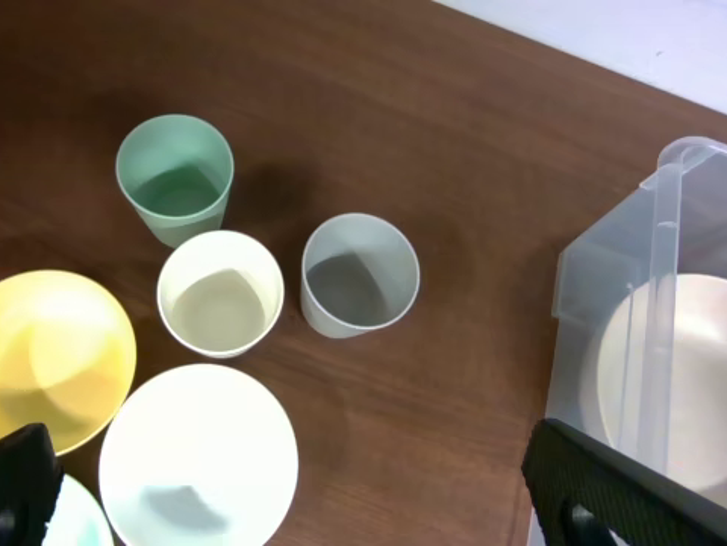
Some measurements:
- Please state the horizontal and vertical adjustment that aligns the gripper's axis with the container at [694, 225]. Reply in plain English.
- You'd move 11.6in to the right and 2.1in down.
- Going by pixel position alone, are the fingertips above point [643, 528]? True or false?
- True.
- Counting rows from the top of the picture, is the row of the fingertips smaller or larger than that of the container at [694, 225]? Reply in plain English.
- The row number is larger for the fingertips.
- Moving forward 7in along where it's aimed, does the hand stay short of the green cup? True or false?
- true
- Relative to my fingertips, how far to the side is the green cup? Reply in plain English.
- Looks like 3.6in to the left.
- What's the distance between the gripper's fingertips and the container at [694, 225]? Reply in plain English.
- The gap is 15.9in.
